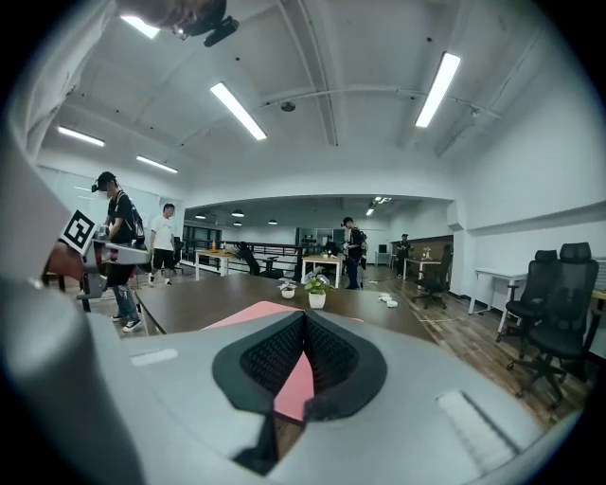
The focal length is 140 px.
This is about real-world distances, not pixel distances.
how far is it pixel column 290, row 168 to pixel column 218, row 255 Answer: Roughly 2.42 metres.
depth check: pixel column 416, row 230 beyond pixel column 290, row 168? True or false? Answer: True.
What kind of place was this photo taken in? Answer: It is a large indoor workspace with white walls, a wood-look floor and strip lights on the ceiling.
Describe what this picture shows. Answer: A wide-angle view past a gripper's dark jaws shows a brown table with small potted plants and a pink item on it, with several people, desks and office chairs in the room beyond.
Using depth, how far is pixel column 416, row 230 from the potted plant at column 317, row 290? Answer: Roughly 4.95 metres.
Let me know the depth of the potted plant at column 317, row 290. Answer: Roughly 0.55 metres.
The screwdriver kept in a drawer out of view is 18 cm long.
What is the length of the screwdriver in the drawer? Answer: 18 cm
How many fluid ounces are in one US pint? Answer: There are 16 US fluid ounces in one US pint.
